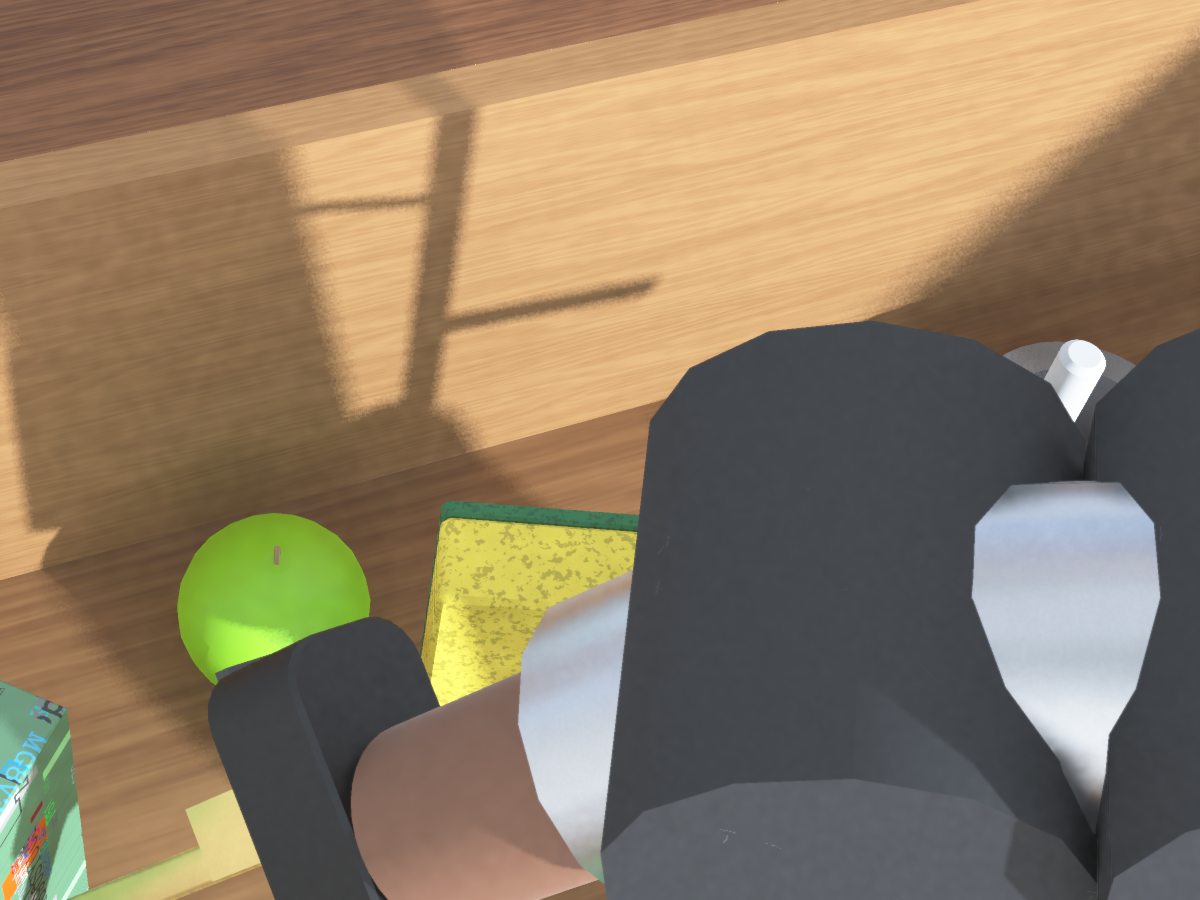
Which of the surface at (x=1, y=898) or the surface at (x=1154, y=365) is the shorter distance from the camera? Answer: The surface at (x=1154, y=365)
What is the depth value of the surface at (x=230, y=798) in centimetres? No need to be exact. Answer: Approximately 61 cm
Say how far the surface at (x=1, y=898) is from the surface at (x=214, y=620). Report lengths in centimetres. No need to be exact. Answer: Approximately 19 cm
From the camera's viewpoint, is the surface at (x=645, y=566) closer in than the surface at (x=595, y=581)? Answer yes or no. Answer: Yes
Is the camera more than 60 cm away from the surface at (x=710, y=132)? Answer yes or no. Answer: Yes
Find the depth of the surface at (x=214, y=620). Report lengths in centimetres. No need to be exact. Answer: Approximately 82 cm
